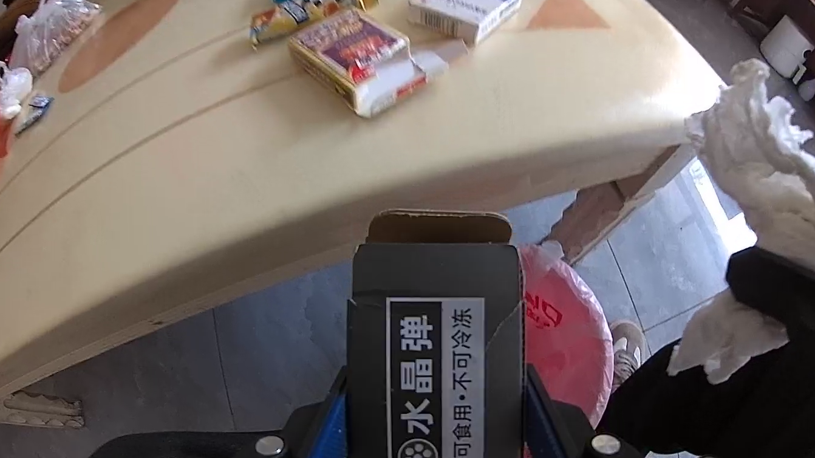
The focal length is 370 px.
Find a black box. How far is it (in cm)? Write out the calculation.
Location: (438, 285)
Opposite edges: (347, 386), (522, 386)
Size in the image = 522 - 347 = 175 px
Physical size ≈ 5.0 cm
Depth = focal length × physical size / size in the image = 370 × 5.0 / 175 = 10.6 cm
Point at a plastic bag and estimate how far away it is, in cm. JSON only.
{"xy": [566, 327], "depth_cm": 44.0}
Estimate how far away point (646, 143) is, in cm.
23.6
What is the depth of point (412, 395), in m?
0.100
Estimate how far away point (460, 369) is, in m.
0.102
